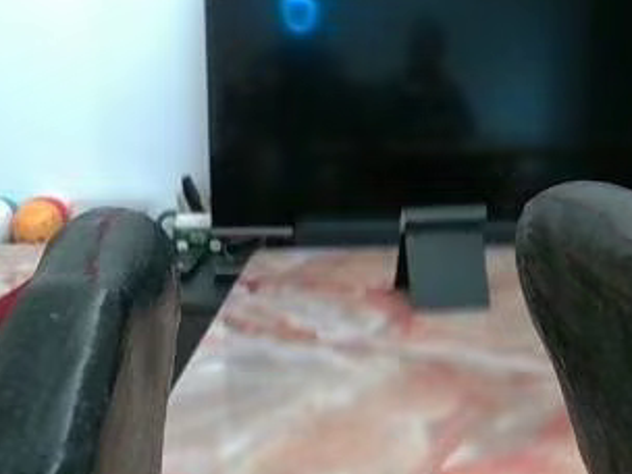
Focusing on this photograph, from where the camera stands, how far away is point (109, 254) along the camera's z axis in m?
0.08

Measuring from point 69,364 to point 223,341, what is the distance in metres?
0.58

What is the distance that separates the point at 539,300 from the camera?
10.0 cm

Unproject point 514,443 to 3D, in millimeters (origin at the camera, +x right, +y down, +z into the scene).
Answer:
(108, 114, 465)

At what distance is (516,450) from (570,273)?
0.39m

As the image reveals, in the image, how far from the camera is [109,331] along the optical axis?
68 mm

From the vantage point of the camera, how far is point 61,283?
0.07m

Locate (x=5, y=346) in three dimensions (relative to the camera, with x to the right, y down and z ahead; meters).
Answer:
(-0.026, 0.009, 0.067)

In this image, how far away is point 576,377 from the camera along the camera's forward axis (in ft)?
0.30

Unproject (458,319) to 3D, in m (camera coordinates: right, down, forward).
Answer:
(0.118, 0.070, 0.717)

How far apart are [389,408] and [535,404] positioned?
91 millimetres

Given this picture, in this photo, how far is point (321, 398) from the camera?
0.53m

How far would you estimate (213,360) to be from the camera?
0.60 m

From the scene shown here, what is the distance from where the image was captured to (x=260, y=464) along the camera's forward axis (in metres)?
0.43

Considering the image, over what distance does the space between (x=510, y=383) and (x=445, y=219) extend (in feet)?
0.59

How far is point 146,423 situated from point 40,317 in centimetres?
1.4

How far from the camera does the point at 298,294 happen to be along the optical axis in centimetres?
78.8
